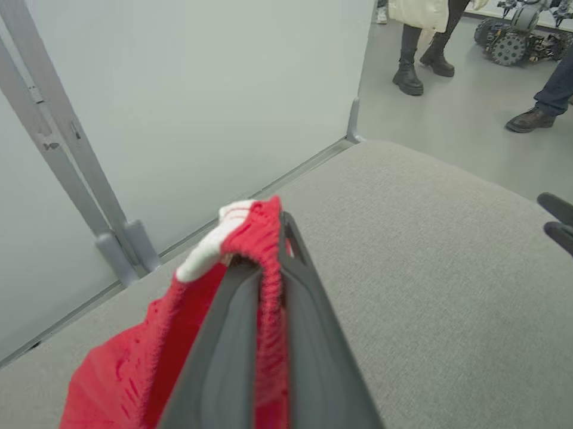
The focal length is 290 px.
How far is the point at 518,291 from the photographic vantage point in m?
0.433

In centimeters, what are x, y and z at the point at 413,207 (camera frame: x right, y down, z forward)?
(22.7, -1.4, 54.2)

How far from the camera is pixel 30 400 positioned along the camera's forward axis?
0.299m

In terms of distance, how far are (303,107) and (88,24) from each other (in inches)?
25.46

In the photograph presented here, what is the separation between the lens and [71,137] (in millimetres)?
493

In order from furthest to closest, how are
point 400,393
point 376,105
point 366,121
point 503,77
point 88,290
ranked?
point 503,77, point 376,105, point 366,121, point 88,290, point 400,393

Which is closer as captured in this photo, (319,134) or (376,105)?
(319,134)

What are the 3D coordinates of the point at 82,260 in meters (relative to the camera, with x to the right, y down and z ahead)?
(-0.469, 0.107, 0.633)

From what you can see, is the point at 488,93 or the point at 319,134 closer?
the point at 319,134

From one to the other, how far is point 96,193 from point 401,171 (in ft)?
2.108

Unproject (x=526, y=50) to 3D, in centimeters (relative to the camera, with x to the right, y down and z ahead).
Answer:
(194.1, -133.0, 239.0)

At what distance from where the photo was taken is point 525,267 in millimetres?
464

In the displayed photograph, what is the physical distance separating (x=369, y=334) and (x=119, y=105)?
22.61 inches

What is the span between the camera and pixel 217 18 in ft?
1.909

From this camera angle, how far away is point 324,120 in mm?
1082

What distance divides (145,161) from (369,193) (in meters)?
0.483

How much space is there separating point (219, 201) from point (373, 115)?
150.2cm

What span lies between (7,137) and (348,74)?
987mm

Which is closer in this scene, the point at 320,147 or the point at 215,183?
the point at 215,183

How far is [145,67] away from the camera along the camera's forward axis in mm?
528

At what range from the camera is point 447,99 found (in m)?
2.166

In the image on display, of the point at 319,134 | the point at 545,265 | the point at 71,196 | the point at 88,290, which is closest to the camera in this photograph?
the point at 545,265

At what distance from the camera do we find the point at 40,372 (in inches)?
12.80
